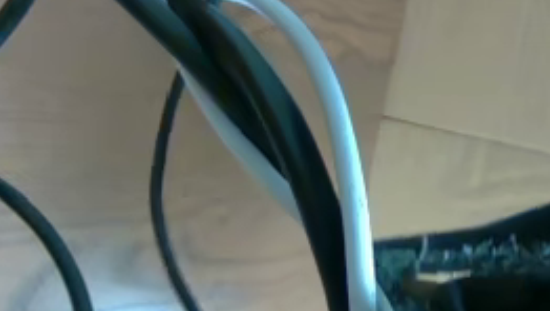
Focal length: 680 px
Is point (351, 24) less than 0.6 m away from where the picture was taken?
No
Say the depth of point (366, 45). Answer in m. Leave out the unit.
0.848
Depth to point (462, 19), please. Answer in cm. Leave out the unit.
88.8
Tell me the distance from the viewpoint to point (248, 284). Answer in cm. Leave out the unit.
73.1
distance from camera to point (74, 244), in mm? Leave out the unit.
504
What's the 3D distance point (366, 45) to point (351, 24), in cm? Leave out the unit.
5.7
